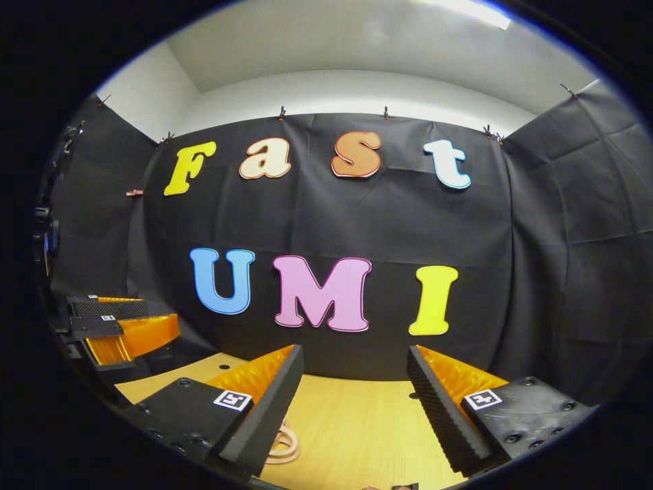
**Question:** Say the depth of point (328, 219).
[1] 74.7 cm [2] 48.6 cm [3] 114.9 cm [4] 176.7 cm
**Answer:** 1

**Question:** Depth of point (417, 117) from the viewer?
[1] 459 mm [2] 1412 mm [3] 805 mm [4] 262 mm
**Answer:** 3

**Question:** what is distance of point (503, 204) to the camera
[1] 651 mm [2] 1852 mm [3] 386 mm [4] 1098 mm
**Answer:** 1

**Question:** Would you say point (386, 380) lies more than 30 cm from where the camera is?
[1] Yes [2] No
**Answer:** 1

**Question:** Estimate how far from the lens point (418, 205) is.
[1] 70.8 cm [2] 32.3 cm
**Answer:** 1

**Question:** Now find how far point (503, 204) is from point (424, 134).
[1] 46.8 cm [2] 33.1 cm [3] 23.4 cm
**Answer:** 1

